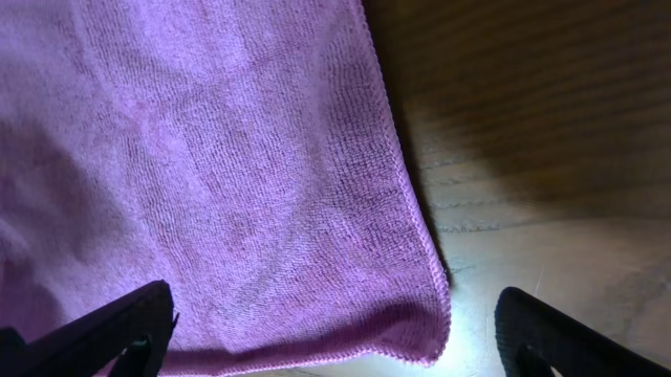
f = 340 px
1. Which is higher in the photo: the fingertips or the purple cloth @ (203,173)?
the purple cloth @ (203,173)
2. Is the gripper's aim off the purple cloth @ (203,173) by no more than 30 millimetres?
no
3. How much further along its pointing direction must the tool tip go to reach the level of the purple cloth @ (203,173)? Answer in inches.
3.1 inches
